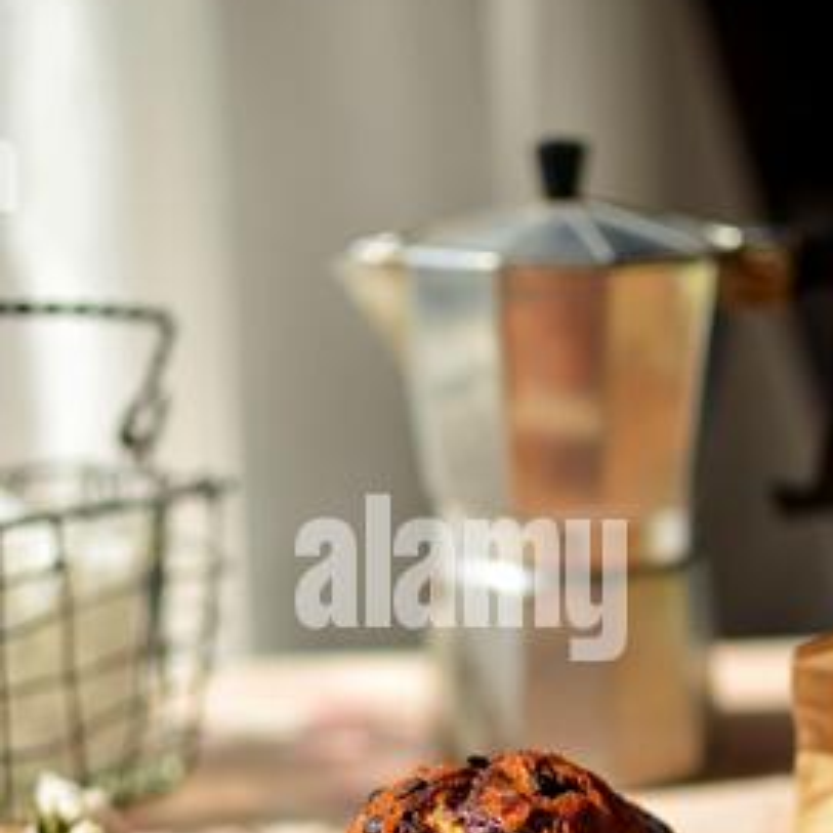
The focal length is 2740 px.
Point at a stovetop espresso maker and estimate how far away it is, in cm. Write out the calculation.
Position in the image: (579, 434)
Opposite edges: (548, 146), (616, 779)
Apparent size = sqrt((616 - 548)**2 + (779 - 146)**2) = 637 px
True size ~ 18.1 cm
Distance from the camera = focal length * true size / apparent size = 2740 * 18.1 / 637 = 77.9 cm
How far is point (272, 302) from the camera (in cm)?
104.9
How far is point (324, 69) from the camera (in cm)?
103.2
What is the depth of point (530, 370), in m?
0.767
